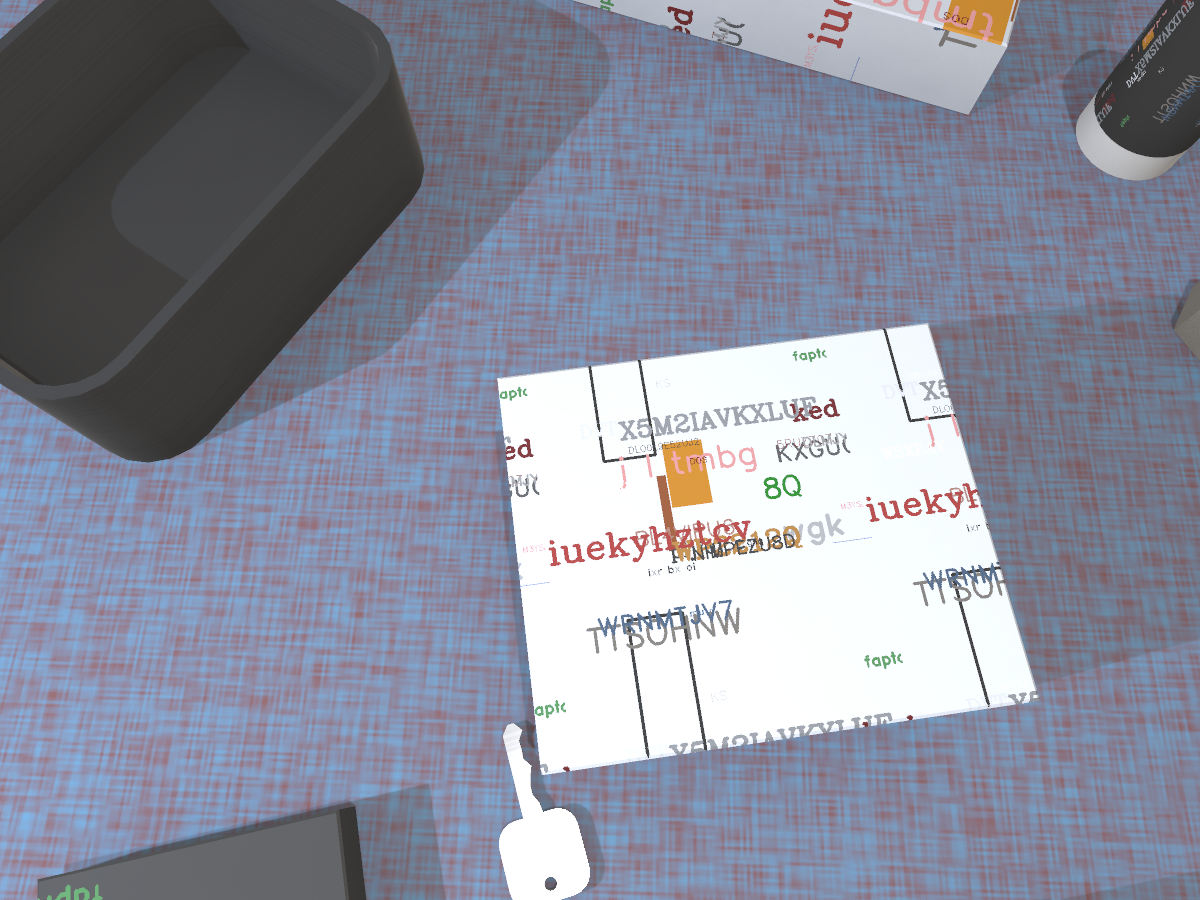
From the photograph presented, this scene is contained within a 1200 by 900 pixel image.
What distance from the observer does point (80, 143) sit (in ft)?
1.185

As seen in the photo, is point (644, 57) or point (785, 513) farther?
point (644, 57)

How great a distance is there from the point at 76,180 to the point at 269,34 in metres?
0.101

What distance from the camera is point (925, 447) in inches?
9.64

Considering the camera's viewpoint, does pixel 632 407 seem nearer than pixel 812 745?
Yes

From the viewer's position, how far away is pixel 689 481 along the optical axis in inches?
9.50

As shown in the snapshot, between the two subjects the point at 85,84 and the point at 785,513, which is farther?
the point at 85,84

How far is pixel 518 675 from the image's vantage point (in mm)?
301

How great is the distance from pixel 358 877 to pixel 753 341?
9.19 inches

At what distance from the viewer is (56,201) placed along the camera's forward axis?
361 mm

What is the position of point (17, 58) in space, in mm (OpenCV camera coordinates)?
(-213, -143, 320)

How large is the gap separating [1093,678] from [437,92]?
0.347 m

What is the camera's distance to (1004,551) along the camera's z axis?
1.034 ft

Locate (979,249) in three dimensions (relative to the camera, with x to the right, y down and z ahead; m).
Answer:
(0.155, -0.082, 0.357)

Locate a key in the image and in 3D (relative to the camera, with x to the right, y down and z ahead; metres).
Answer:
(539,839), at (-0.019, 0.125, 0.280)

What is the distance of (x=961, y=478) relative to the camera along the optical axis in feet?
0.793

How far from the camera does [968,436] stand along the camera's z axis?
330 millimetres

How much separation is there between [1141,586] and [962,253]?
0.144m
